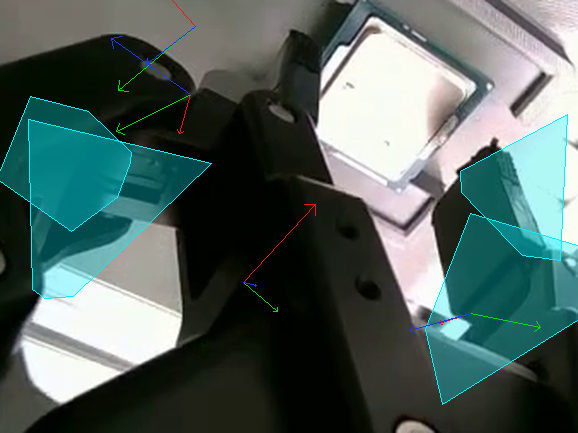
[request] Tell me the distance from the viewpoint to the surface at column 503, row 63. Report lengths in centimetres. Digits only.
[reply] 15.5
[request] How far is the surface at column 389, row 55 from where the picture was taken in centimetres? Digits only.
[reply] 15.2
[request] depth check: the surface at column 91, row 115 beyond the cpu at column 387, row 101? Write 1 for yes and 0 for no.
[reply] 0
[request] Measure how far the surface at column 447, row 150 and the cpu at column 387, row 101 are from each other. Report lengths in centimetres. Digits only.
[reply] 3.0
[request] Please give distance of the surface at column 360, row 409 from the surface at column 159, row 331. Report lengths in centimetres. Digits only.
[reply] 18.2
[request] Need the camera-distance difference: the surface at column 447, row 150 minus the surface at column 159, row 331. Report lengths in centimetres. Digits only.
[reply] -6.0
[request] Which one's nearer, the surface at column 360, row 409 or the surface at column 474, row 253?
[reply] surface at column 360, row 409
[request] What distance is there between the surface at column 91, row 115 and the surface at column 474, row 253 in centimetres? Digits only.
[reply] 8.5
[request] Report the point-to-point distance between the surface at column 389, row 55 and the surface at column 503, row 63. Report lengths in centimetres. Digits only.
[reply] 2.7
